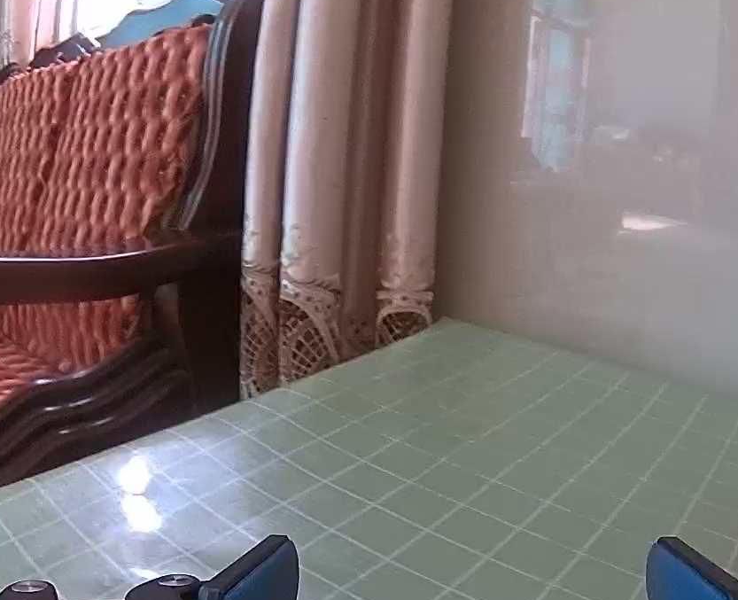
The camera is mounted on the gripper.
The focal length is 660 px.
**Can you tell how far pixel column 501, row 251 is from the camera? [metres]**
0.684 metres

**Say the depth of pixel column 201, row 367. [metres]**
0.772 metres

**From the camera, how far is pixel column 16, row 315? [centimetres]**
108.2 centimetres

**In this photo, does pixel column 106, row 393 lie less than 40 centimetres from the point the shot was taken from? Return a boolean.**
false

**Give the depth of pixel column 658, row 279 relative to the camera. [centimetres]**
57.2 centimetres

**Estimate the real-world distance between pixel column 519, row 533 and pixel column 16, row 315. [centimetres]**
105.5 centimetres

